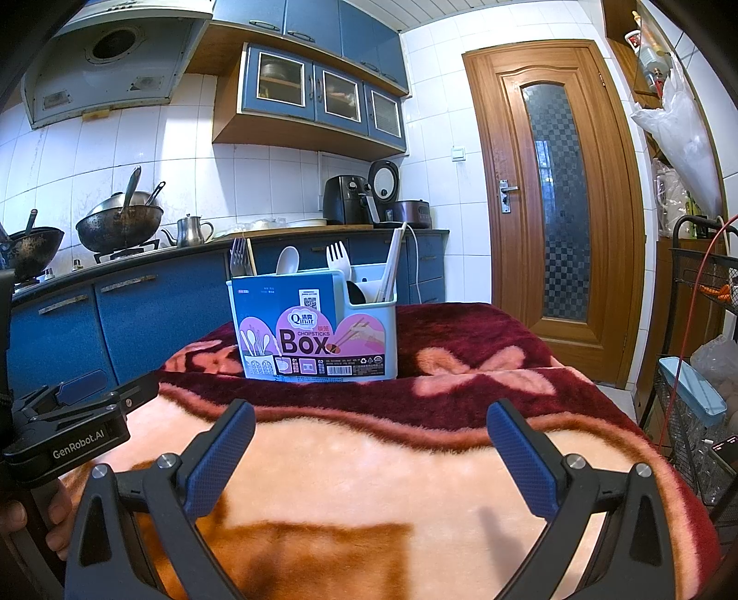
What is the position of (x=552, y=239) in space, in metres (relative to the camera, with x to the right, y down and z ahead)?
(0.917, -0.407, 1.163)

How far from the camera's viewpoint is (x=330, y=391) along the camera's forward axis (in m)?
0.27

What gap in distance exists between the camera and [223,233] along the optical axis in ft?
3.33

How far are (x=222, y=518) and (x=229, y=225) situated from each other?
1.27 metres

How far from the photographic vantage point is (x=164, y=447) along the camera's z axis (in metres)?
0.18

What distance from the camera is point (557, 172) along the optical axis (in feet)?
3.40

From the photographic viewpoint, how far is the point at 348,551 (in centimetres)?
10.5

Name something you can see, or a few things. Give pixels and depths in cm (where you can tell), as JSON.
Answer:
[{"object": "wooden door", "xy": [558, 194], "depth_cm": 107.3}, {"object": "box", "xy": [692, 383]}]

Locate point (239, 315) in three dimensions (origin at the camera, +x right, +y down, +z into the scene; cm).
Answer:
(-14.7, -0.5, 29.4)

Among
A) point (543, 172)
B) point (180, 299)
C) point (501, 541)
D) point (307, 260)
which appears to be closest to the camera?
point (501, 541)

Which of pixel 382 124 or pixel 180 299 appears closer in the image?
pixel 180 299

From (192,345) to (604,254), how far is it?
1.61 m

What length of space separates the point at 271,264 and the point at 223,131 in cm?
73.2

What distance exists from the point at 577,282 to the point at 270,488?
59.50 inches

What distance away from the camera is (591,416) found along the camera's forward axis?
0.17m

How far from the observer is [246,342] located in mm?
302

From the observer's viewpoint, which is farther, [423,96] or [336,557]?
[423,96]

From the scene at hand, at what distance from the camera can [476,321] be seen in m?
0.45
